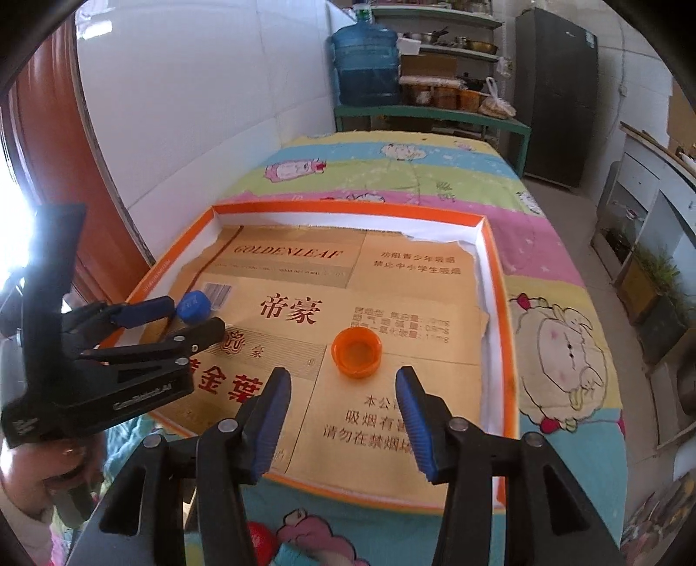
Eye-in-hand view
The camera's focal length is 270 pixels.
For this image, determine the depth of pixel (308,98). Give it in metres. Roughly 0.656 metres.
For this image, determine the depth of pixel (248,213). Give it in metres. Roughly 0.276 metres.
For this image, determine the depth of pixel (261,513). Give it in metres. Roughly 0.108 metres.
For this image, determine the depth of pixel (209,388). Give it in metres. Roughly 0.161 metres.
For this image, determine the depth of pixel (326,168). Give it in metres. Roughly 0.394 metres.
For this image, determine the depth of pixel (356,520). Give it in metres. Roughly 0.104 metres.
